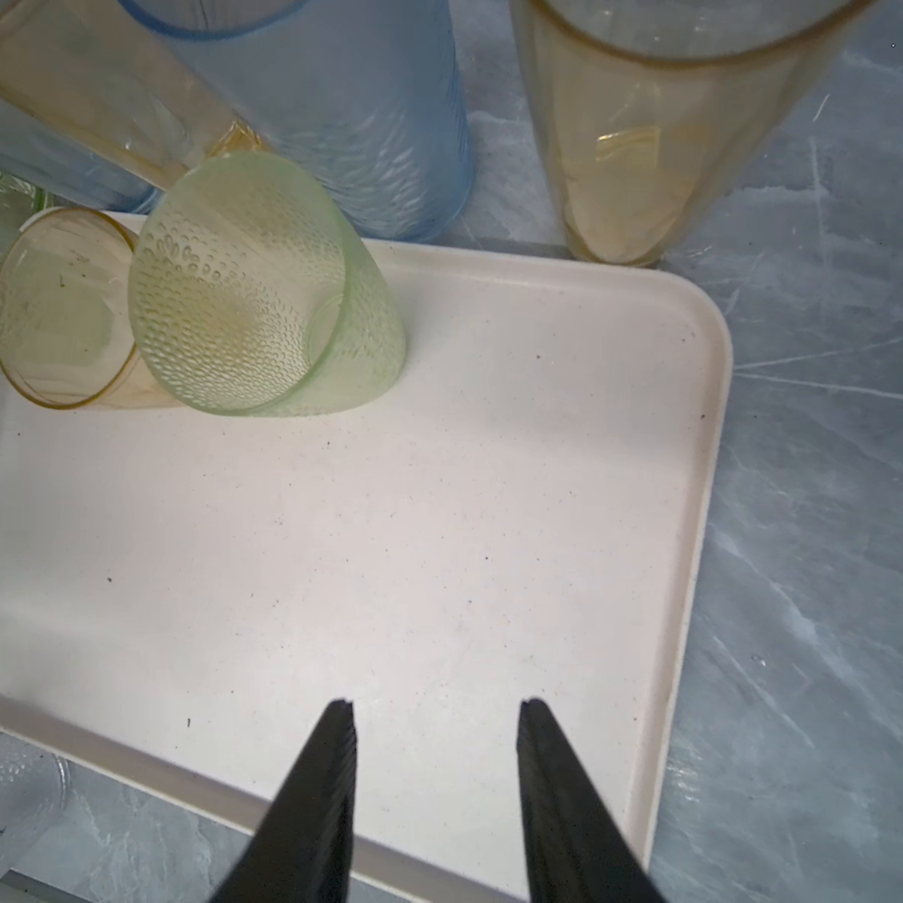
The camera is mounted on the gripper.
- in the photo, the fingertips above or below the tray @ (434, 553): below
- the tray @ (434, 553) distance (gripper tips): 0.144 metres
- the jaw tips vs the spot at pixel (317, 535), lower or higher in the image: lower
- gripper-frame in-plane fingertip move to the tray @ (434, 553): left 0.003 metres, then down 0.065 metres
